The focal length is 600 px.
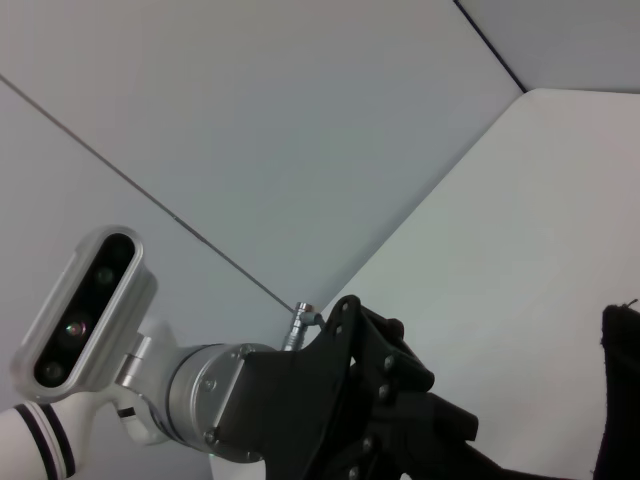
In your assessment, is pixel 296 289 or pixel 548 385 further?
pixel 296 289

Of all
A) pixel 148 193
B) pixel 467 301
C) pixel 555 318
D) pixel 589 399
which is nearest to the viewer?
pixel 589 399

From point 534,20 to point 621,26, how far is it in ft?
0.36

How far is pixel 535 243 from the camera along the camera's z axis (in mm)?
551

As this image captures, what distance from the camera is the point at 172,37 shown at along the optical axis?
0.63 meters

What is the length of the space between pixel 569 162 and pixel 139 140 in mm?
438

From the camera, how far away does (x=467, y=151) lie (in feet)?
2.51

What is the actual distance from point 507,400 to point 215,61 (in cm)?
44.3

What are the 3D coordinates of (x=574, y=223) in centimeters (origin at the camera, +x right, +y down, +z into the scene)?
(21.5, -1.6, 53.0)

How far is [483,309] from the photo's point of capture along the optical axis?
0.55 metres

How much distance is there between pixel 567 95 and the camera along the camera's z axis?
67.1 centimetres

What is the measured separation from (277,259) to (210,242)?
0.277ft

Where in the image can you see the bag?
(620, 391)

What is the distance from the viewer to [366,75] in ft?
2.30

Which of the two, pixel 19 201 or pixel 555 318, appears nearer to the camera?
pixel 555 318

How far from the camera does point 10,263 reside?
0.64 metres

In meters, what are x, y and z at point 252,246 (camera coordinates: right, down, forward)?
(-0.089, 0.006, 0.721)

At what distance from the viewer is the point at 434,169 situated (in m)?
0.76
